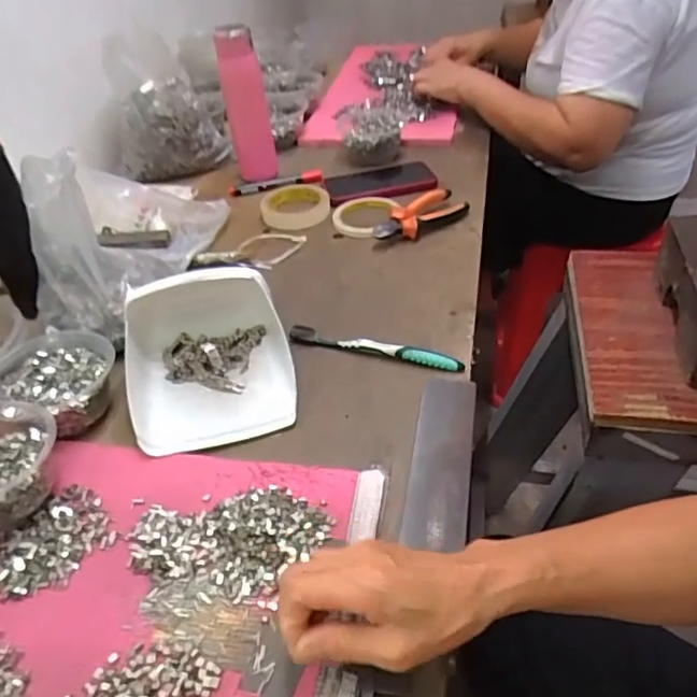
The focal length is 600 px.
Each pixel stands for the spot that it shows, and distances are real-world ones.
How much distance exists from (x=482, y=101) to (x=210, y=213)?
0.52m

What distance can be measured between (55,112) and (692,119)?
41.36 inches

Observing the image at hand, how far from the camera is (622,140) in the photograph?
3.261ft

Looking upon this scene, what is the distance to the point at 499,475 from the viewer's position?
110.6cm

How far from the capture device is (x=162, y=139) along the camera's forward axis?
920mm

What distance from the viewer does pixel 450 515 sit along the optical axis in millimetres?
469

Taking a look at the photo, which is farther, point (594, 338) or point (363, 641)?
point (594, 338)

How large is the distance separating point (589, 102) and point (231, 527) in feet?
2.83

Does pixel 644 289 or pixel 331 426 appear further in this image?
pixel 644 289

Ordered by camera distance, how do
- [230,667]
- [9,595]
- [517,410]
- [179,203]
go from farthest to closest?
1. [517,410]
2. [179,203]
3. [9,595]
4. [230,667]

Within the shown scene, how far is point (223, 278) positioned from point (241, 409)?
0.13 meters

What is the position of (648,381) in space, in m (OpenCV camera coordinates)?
(0.304, 0.033, 0.609)

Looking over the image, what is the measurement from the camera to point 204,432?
54.4 cm

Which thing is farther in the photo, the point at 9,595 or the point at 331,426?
the point at 331,426

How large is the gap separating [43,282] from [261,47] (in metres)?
0.86

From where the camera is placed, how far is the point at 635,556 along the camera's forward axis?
1.217 ft

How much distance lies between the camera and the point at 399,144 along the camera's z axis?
1.00 metres

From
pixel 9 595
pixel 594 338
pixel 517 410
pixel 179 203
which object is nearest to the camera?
pixel 9 595

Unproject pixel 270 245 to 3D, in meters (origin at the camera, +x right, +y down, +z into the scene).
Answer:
(-0.103, -0.136, 0.793)

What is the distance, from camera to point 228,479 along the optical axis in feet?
1.64

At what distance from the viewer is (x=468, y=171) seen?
3.035ft

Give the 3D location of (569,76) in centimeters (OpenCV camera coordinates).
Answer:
(34.3, -42.1, 93.1)

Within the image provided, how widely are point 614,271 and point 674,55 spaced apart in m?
0.43
